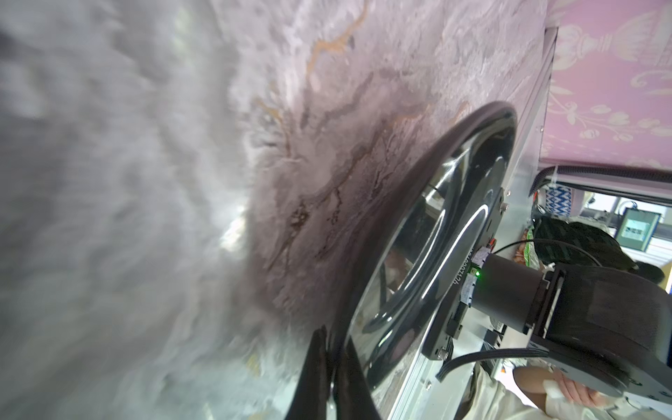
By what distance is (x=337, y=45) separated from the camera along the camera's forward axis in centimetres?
8.0

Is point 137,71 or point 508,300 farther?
point 508,300

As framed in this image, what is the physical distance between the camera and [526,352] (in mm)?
218

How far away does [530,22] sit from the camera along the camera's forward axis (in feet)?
0.719

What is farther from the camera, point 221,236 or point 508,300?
point 508,300

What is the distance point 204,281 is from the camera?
0.226ft

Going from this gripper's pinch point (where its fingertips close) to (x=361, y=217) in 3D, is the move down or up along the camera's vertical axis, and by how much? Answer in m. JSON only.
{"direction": "up", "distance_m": 0.046}

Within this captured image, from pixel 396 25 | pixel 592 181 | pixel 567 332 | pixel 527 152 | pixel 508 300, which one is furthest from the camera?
pixel 592 181

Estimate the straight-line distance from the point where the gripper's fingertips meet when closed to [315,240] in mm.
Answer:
39

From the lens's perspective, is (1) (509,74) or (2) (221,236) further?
(1) (509,74)

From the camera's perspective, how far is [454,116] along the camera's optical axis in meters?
0.158

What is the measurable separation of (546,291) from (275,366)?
0.862 ft

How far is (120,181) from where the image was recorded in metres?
0.051

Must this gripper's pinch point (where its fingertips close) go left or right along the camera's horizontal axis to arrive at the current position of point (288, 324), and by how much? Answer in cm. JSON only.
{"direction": "left", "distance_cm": 1.8}

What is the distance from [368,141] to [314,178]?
32mm

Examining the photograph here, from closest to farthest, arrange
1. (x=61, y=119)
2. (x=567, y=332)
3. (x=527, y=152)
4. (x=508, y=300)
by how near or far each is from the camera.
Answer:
(x=61, y=119) → (x=567, y=332) → (x=508, y=300) → (x=527, y=152)

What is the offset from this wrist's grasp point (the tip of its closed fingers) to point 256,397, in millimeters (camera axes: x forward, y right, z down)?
(2, -31, 22)

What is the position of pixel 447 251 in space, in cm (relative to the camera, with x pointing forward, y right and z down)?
(17.0, 8.2, 3.1)

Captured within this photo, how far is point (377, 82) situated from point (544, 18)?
29.0 cm

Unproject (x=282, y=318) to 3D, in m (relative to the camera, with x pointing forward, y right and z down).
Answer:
(0.095, -0.020, 0.042)

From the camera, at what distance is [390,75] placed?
10.2cm

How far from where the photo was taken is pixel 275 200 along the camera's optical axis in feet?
0.257

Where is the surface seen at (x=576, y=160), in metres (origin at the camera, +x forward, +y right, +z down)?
(0.462, 0.477, -0.083)

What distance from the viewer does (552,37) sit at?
12.03 inches

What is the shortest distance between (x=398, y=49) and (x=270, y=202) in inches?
3.25

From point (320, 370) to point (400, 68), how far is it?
0.115m

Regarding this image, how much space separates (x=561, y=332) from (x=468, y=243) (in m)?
0.116
